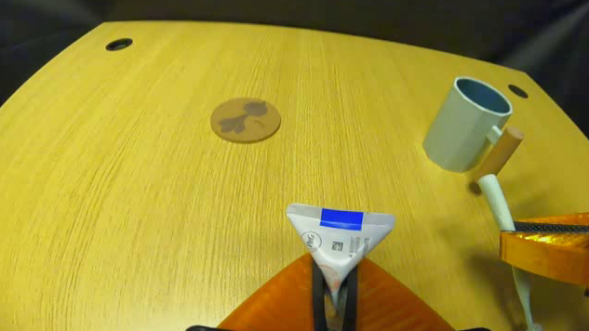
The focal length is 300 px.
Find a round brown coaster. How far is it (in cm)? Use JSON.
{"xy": [246, 120], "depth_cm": 34.3}
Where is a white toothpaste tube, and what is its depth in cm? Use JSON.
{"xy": [341, 242], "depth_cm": 12.7}
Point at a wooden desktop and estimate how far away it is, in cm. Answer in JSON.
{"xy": [117, 169], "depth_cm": 24.1}
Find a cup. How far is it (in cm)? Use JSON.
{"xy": [463, 123], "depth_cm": 30.6}
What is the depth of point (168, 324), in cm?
14.8
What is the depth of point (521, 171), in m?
0.370
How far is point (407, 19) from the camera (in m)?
0.594
